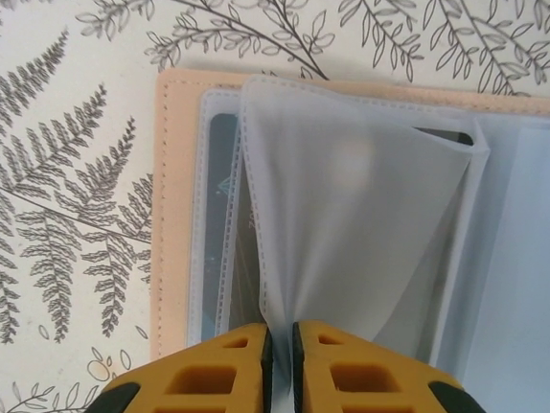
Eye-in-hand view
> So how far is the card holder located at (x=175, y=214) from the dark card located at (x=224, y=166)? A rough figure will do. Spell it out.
Two centimetres.
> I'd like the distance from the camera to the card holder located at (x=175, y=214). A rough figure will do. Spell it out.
Eleven centimetres.
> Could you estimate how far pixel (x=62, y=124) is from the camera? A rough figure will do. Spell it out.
Eleven centimetres.
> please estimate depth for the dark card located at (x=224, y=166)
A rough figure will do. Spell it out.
Eleven centimetres.
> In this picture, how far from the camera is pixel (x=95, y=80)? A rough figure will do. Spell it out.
Eleven centimetres.
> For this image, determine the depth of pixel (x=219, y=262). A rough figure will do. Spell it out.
Eleven centimetres.
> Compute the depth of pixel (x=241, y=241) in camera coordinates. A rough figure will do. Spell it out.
Eleven centimetres.
